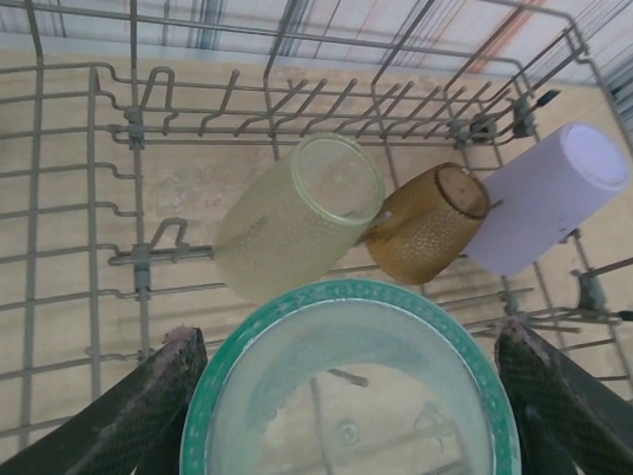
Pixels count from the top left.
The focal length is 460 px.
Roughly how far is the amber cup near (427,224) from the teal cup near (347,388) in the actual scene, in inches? 9.5
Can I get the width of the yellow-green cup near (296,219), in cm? 6.8
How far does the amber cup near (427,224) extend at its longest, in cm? 9.7
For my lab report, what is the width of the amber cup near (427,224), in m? 0.064
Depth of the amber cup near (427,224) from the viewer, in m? 0.320
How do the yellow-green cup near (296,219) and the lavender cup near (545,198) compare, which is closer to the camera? yellow-green cup
